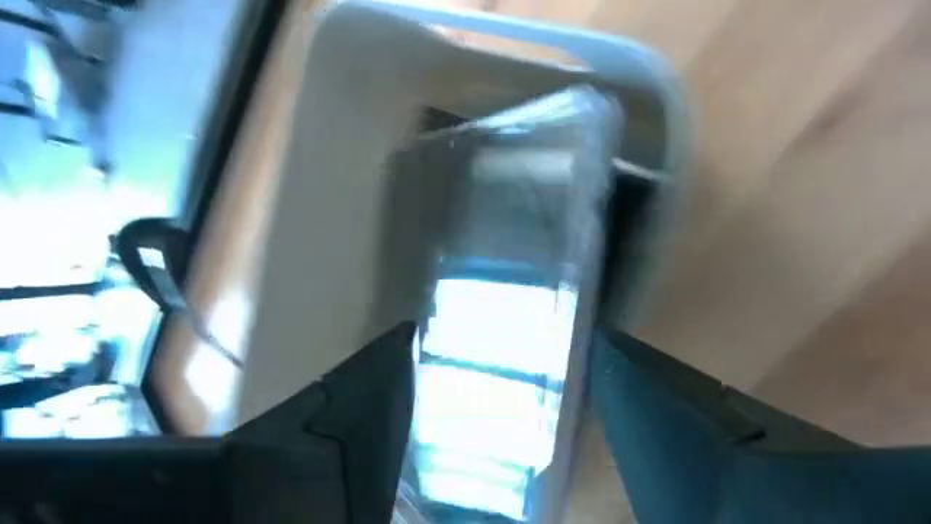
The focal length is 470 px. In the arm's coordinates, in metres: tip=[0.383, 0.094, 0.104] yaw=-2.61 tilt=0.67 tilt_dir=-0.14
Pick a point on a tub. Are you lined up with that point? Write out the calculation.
Tub: pixel (291, 219)
Going straight down, the gripper lands at: (620, 322)
Error right in the image ≈ -0.118 m
Error up in the image ≈ 0.044 m
Image right, in the arm's axes = (cos(yaw), sin(yaw)) = (cos(-2.61), sin(-2.61)) = (-0.862, -0.507)
Image up, in the arm's axes = (-sin(yaw), cos(yaw)) = (0.507, -0.862)
Move = error right * image right + error up * image up = -0.118 * (-0.862, -0.507) + 0.044 * (0.507, -0.862) = (0.124, 0.022) m
New position = tip + move = (0.383, 0.094) + (0.124, 0.022) = (0.507, 0.116) m
Length of the move = sqrt(0.124^2 + 0.022^2) = 0.126 m
Lined up (within 0.02 m)? 0.126 >= 0.02, so no
